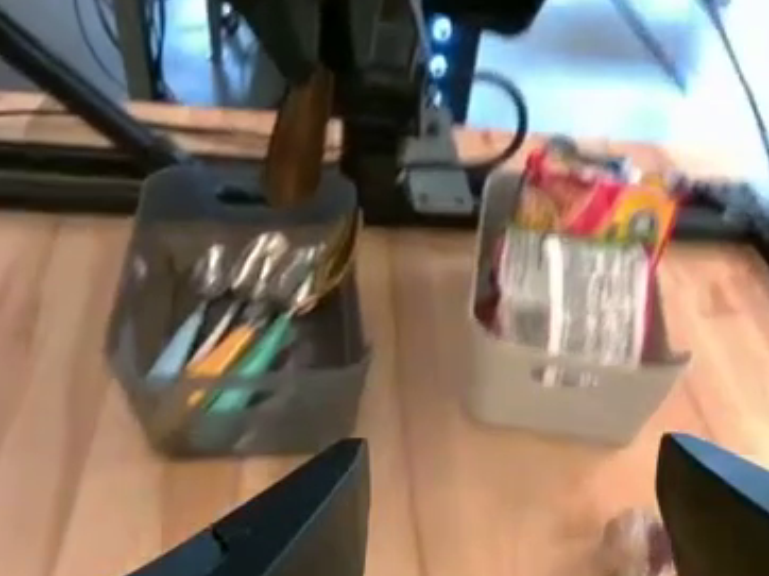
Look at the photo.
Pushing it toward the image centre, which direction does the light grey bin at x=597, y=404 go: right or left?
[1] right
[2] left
2

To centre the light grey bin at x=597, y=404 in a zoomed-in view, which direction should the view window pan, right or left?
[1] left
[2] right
2

